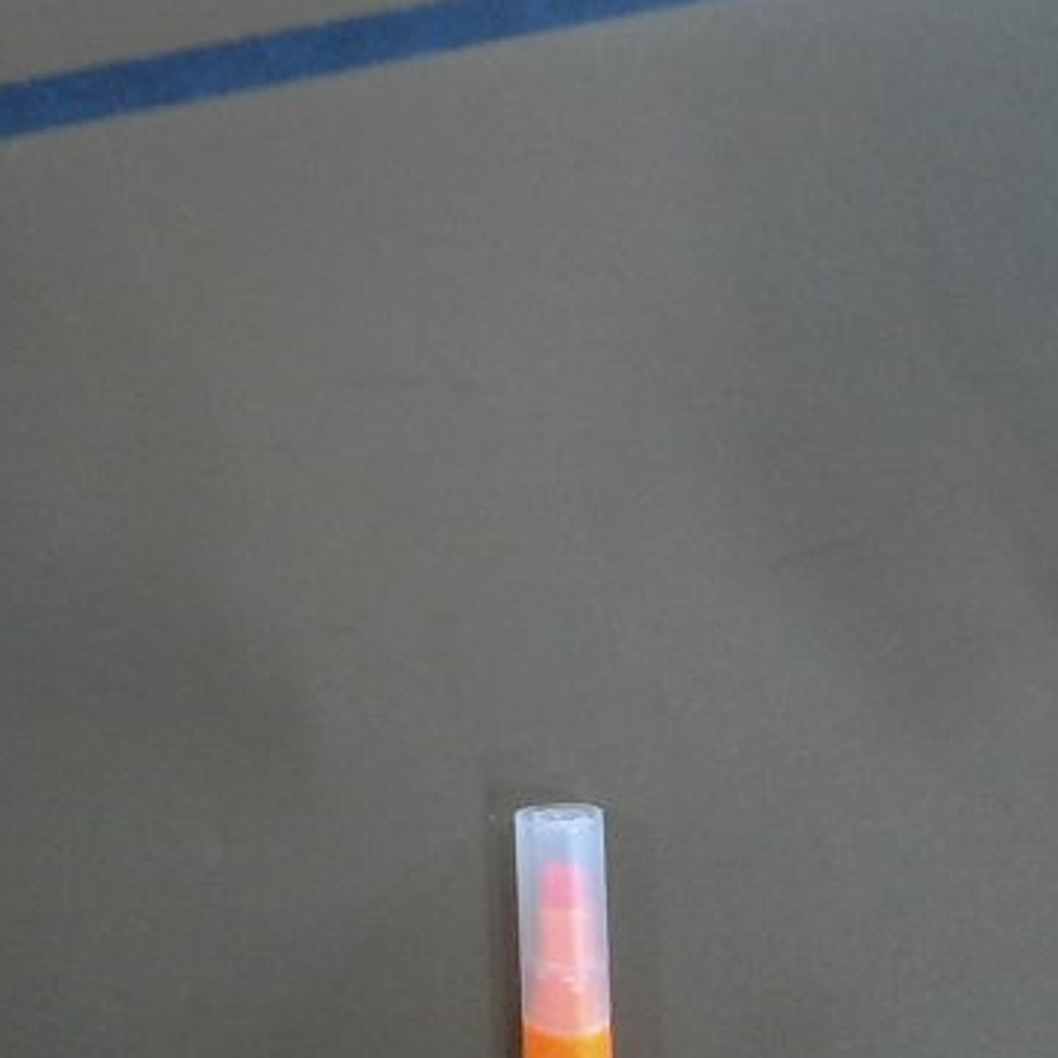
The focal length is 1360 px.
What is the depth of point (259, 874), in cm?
22.6
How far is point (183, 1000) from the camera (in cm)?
22.4
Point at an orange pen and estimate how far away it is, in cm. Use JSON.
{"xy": [558, 833], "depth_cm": 23.0}
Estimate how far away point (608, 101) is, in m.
0.24
